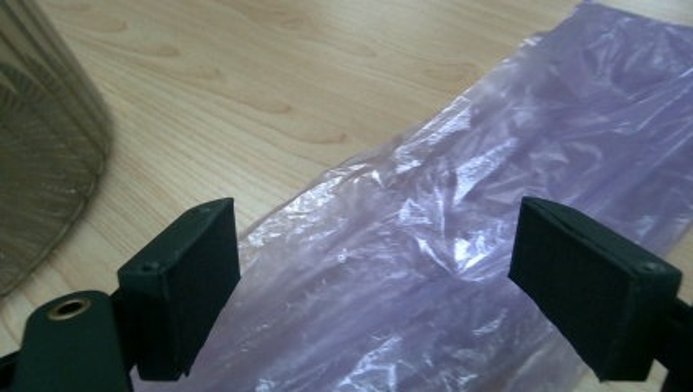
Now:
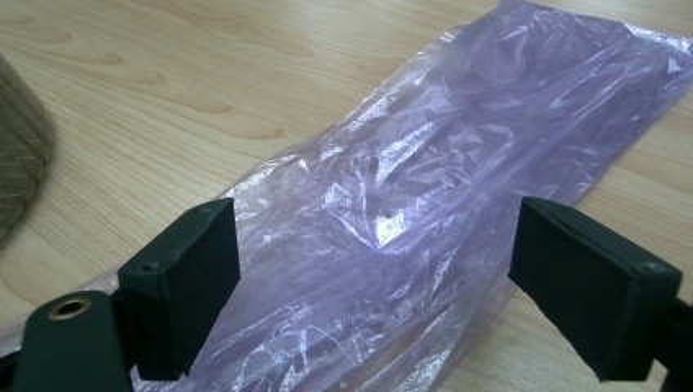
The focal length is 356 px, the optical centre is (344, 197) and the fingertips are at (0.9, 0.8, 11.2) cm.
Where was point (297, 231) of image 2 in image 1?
[372, 251]
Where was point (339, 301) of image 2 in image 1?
[423, 332]
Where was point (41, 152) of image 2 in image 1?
[101, 146]
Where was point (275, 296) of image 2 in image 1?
[354, 322]
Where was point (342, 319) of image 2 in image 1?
[430, 353]
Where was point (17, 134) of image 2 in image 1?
[79, 125]
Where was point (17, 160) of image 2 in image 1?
[78, 153]
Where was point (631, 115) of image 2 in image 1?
out of view
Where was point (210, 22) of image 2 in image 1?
[266, 16]
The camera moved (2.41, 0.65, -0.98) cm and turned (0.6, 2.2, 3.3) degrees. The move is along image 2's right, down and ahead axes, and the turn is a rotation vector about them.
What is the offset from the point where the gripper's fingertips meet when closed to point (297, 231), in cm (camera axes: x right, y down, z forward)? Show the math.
Same point in image 1: (372, 251)
Lens distortion: small
Corrected for the turn = (372, 251) rotated by (-0.6, -2.2, -3.3) degrees = (361, 253)
Shift in x = 361 - 297 = 64 px
Pixels from centre = 361 - 344 = 17 px
Depth = (focal length * move right - pixels from centre * move ahead) / shift = (356 * 2.41 - 17 * (-0.98)) / 64 = (857.96 - (-16.66)) / 64 = 874.62 / 64 = 13.7 cm
Right of the camera = (x - centre x) * depth / focal length = (297 - 344) * 13.7 / 356 = -1.8 cm
Down from the camera = (y - centre y) * depth / focal length = (231 - 197) * 13.7 / 356 = 1.3 cm
From the fingertips = (right, down, depth) - fingertips = (-1.8, 1.3, 13.7) - (0.9, 0.8, 11.2) = (-2.7, 0.5, 2.5) cm
Would closing now pinch that exact spot? no
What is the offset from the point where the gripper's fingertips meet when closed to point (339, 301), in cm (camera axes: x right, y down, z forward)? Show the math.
Same point in image 1: (423, 332)
Lens distortion: small
Corrected for the turn = (423, 332) rotated by (-0.6, -2.2, -3.3) degrees = (417, 331)
Shift in x = 417 - 339 = 78 px
Pixels from centre = 417 - 344 = 73 px
Depth = (focal length * move right - pixels from centre * move ahead) / shift = (356 * 2.41 - 73 * (-0.98)) / 78 = (857.96 - (-71.54)) / 78 = 929.5 / 78 = 11.9 cm
Right of the camera = (x - centre x) * depth / focal length = (339 - 344) * 11.9 / 356 = -0.2 cm
Down from the camera = (y - centre y) * depth / focal length = (301 - 197) * 11.9 / 356 = 3.5 cm
From the fingertips = (right, down, depth) - fingertips = (-0.2, 3.5, 11.9) - (0.9, 0.8, 11.2) = (-1.1, 2.7, 0.7) cm
Would closing now pinch that exact spot? no
